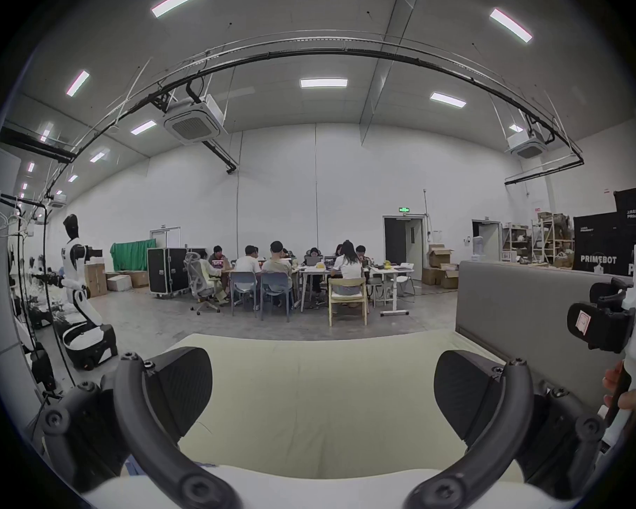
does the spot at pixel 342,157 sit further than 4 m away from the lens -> Yes
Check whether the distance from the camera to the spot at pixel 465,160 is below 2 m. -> No
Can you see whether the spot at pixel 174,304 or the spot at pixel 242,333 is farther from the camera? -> The spot at pixel 174,304
